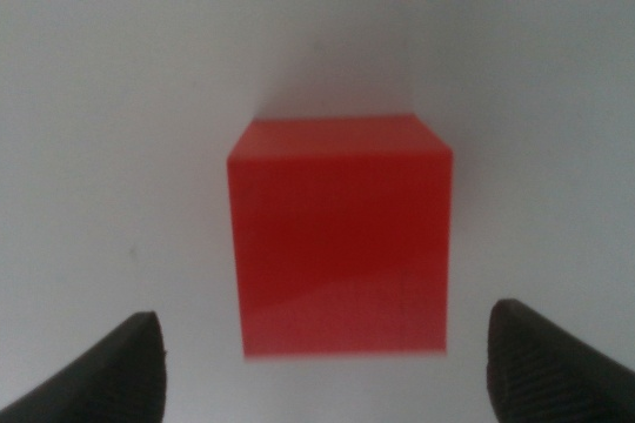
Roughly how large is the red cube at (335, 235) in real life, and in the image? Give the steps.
Real span ≈ 4.9 cm
Edges: (234, 239), (448, 232)
Span in pixels = √((448 − 234)² + (239 − 232)²) = 214 px
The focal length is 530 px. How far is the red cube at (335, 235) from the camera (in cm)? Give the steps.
Depth = focal length × real span / span in pixels = 530 × 4.9 / 214 = 12.1 cm
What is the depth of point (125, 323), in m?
0.109
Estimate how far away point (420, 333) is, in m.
0.127
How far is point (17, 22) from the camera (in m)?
0.151
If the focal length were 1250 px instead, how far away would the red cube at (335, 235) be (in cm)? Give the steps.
Depth = focal length × real span / span in pixels = 1250 × 4.9 / 214 = 28.6 cm
